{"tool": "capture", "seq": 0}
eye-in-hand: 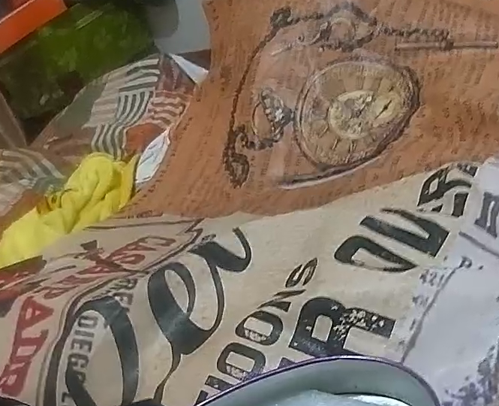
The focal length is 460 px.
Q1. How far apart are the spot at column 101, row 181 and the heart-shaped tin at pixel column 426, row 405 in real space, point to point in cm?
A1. 52.5cm

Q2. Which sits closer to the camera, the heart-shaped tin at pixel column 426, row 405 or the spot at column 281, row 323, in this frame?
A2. the heart-shaped tin at pixel column 426, row 405

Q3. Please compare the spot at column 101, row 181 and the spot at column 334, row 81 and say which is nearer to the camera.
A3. the spot at column 334, row 81

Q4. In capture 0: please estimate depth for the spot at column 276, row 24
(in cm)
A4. 50.1cm

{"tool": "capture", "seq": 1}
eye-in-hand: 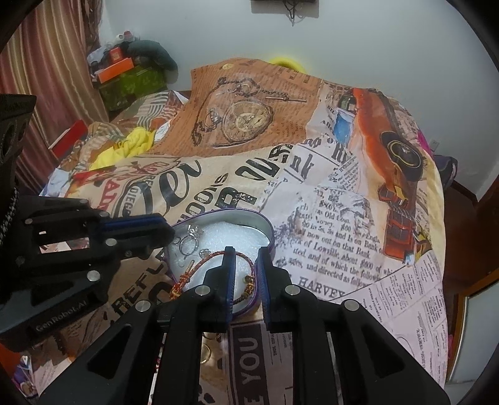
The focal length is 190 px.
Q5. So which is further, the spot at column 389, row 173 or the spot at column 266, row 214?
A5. the spot at column 389, row 173

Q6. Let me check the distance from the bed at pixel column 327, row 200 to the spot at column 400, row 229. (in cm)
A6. 10.9cm

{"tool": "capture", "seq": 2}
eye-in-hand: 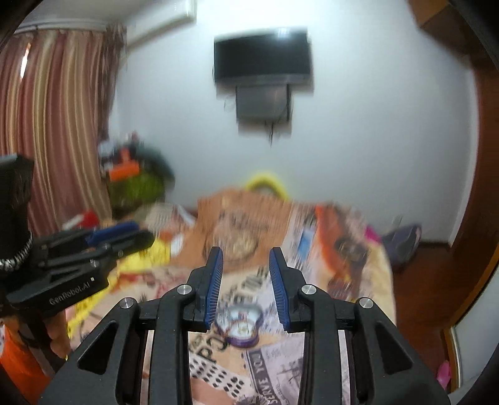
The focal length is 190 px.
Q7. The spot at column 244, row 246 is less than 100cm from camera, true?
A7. yes

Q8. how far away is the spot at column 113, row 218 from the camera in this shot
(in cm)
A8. 163.7cm

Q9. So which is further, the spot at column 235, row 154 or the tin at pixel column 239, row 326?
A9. the spot at column 235, row 154

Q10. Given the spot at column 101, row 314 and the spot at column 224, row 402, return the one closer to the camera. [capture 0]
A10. the spot at column 224, row 402

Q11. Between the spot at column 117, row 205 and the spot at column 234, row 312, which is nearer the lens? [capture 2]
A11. the spot at column 234, row 312

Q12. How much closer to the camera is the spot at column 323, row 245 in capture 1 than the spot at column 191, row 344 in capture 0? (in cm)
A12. 6.2cm

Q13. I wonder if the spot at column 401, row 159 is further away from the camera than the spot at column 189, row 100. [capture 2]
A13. no

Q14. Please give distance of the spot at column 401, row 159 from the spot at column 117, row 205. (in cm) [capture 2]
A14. 253.5cm

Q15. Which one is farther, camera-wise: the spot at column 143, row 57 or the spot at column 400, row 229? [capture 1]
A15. the spot at column 143, row 57

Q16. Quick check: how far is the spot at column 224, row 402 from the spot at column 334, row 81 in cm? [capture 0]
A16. 37.9cm

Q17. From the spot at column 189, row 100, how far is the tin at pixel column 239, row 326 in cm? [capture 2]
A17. 168.7cm

